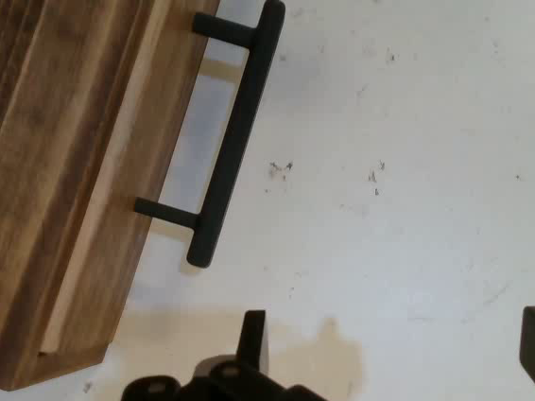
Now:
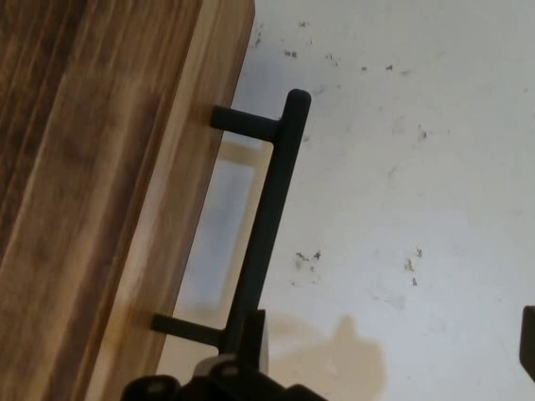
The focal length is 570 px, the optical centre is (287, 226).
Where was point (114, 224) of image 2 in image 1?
[102, 95]
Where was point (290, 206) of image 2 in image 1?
[266, 119]
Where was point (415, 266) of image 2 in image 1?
[378, 178]
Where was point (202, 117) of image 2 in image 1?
[184, 18]
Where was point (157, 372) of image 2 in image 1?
[140, 263]
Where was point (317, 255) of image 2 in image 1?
[289, 165]
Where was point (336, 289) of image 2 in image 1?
[306, 195]
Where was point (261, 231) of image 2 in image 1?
[236, 126]
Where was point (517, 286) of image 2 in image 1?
[469, 196]
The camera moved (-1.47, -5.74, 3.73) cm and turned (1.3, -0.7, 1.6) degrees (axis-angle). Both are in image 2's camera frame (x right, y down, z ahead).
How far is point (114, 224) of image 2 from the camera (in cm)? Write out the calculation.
In image 1: (102, 95)
Lens distortion: small
Corrected for the turn = (102, 95) rotated by (-1.3, 0.7, -1.6) degrees = (107, 114)
Disparity in y = 114 − 224 = -110 px
Pixels from centre = 114 − 226 = -112 px
Depth = (focal length × move down − pixels from centre × move ahead) / disparity = (570 × (-5.74) − (-112) × 3.73) / (-110) = (-3271.8 − (-417.76)) / (-110) = -2854.04 / (-110) = 25.9 cm
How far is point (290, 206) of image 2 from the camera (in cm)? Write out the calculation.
In image 1: (266, 119)
Lens distortion: small
Corrected for the turn = (266, 119) rotated by (-1.3, 0.7, -1.6) degrees = (270, 133)
Disparity in y = 133 − 206 = -73 px
Pixels from centre = 133 − 226 = -93 px
Depth = (focal length × move down − pixels from centre × move ahead) / disparity = (570 × (-5.74) − (-93) × 3.73) / (-73) = (-3271.8 − (-346.89)) / (-73) = -2924.91 / (-73) = 40.1 cm
